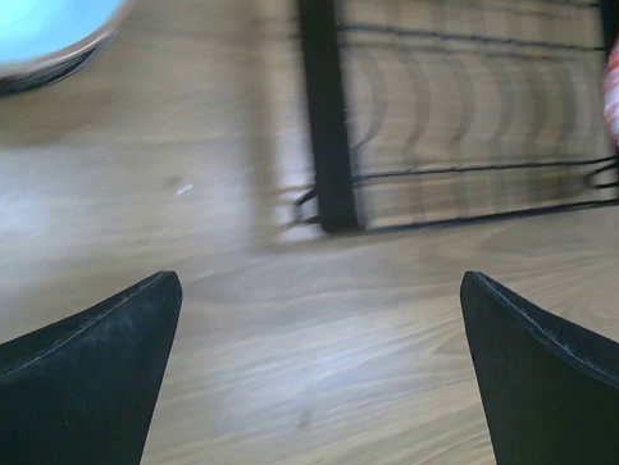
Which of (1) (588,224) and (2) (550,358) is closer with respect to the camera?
(2) (550,358)

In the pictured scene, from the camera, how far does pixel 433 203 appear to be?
340 mm

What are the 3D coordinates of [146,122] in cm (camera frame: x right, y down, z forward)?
(-8.4, -5.7, 26.2)

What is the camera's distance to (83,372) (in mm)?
99

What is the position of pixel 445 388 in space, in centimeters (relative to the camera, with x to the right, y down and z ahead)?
(9.3, 10.6, 33.8)

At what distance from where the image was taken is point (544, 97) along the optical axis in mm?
392

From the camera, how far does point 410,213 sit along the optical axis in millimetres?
331

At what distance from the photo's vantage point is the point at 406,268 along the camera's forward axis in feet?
1.078

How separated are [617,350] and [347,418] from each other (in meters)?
0.242

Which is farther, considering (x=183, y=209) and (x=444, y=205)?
(x=444, y=205)

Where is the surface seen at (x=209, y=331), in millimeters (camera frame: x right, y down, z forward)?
(-53, 52, 272)

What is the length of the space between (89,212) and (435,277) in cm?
21.6

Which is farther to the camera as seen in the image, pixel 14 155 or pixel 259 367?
pixel 259 367

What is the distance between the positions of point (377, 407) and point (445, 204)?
0.143 meters

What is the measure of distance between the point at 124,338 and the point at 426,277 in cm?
24.9

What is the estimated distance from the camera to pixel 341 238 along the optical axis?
30.8 centimetres

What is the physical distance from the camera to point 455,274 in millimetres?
346

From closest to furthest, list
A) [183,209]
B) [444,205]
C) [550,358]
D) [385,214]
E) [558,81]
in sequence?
1. [550,358]
2. [183,209]
3. [385,214]
4. [444,205]
5. [558,81]

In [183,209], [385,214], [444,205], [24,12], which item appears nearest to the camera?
[24,12]

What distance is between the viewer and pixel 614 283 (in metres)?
0.423

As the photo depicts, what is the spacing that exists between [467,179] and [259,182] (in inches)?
6.14

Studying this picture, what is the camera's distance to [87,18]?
0.175 metres

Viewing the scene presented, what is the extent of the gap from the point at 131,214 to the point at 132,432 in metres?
0.155
